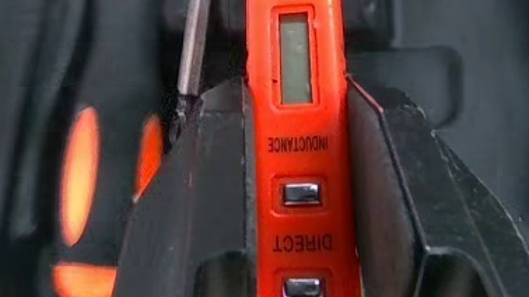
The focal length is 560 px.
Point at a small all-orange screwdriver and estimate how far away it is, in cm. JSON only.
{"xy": [295, 79], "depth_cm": 8.9}
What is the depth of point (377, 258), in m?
0.07
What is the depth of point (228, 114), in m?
0.08
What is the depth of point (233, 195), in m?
0.06
